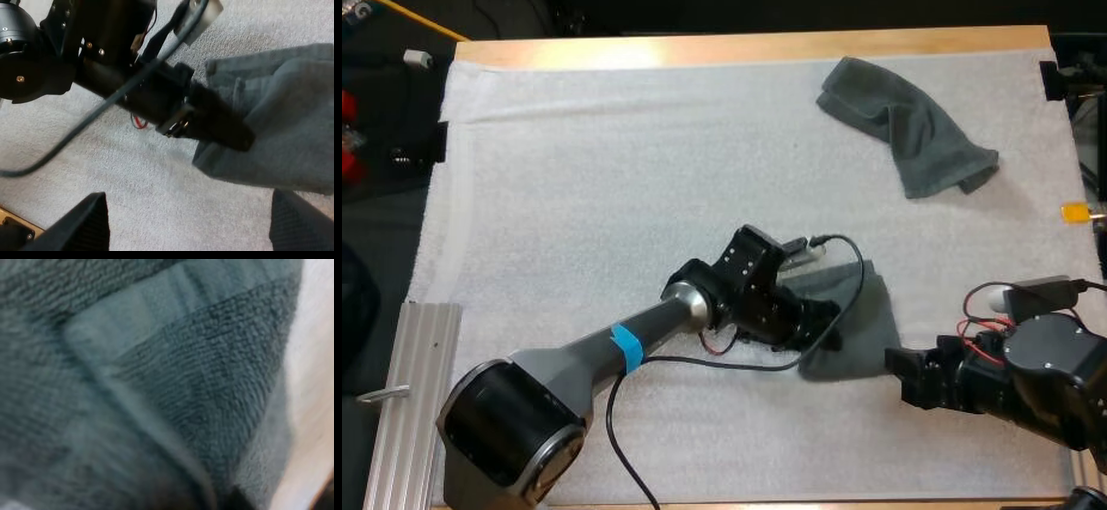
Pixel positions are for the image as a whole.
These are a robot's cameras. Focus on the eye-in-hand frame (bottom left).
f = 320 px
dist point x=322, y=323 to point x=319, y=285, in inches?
1 in
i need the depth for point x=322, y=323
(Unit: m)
0.20 m
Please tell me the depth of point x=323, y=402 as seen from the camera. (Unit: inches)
10 in
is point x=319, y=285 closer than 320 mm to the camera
Yes
